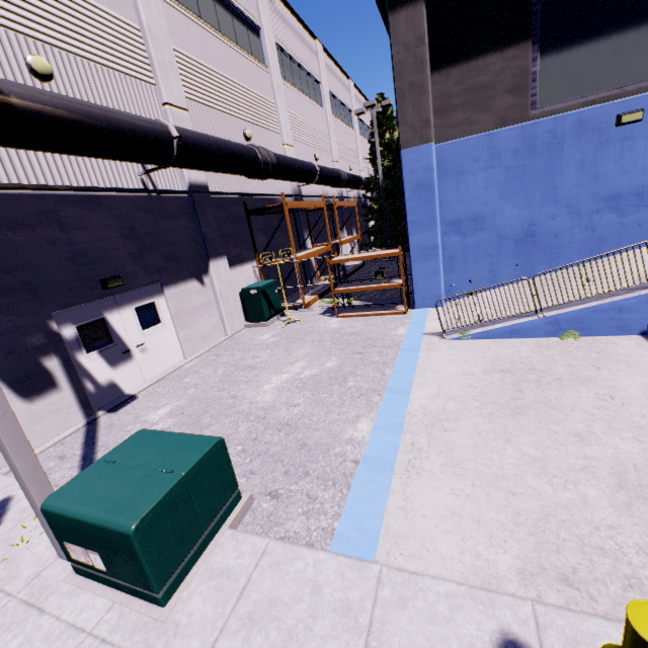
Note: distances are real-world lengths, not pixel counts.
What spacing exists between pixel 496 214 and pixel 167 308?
10.4 m

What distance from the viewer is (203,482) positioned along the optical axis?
3.62 meters

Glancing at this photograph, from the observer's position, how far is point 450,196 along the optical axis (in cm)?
1023

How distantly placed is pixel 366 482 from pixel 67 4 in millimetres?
11960

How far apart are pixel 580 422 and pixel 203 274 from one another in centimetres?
1063

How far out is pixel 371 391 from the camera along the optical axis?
6582mm

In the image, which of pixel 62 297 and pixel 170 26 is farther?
pixel 170 26

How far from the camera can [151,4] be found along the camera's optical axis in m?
9.43

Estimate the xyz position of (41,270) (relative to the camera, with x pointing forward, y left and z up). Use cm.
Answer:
(679, 593, 111)

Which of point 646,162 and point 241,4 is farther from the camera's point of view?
point 241,4

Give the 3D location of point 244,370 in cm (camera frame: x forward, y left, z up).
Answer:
(878, 215, -125)

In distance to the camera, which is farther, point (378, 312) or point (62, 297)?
point (378, 312)

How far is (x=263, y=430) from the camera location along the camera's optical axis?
5.90 m

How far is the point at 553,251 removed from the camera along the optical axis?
32.0 feet

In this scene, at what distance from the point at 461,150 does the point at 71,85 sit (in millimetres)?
10216

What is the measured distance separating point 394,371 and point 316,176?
1330 centimetres

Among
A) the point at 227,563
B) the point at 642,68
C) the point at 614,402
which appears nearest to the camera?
the point at 227,563

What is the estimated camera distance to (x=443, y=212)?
34.2 ft

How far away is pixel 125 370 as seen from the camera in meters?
8.46

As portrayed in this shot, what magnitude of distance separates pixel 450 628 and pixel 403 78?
11576 millimetres

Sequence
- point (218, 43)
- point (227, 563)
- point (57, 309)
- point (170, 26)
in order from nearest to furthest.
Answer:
point (227, 563)
point (57, 309)
point (170, 26)
point (218, 43)

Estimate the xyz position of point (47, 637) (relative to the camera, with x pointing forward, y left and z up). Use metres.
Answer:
(3.04, 2.60, -2.94)

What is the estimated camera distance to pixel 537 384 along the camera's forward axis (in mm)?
5750
